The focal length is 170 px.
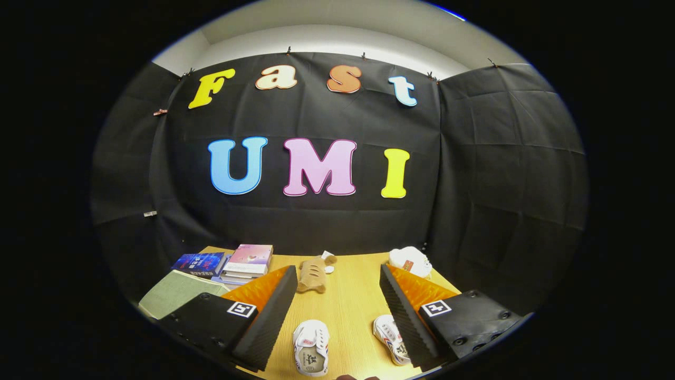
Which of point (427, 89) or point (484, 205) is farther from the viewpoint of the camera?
point (427, 89)

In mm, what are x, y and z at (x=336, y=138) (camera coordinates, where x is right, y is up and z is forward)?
(-30, 329, 799)

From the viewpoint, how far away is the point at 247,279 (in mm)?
468

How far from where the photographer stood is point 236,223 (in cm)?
76.6

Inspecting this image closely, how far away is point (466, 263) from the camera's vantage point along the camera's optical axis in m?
0.76

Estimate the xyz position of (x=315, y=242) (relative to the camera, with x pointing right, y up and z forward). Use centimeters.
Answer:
(-14.1, -27.2, 86.5)

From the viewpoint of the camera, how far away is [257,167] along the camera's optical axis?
73.6 cm

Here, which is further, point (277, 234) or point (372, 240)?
point (372, 240)

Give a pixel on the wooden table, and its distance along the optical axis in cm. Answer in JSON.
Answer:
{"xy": [348, 301], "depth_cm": 47.4}

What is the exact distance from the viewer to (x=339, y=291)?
1.731ft

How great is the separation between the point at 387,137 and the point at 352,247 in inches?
28.06

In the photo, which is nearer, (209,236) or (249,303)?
(249,303)

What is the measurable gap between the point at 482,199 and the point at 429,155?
1.477 ft

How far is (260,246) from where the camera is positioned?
0.67m

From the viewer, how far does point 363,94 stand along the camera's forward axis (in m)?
0.79

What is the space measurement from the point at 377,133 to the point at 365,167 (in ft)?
0.73

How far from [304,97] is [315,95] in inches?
2.25

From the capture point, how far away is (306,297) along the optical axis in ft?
1.60
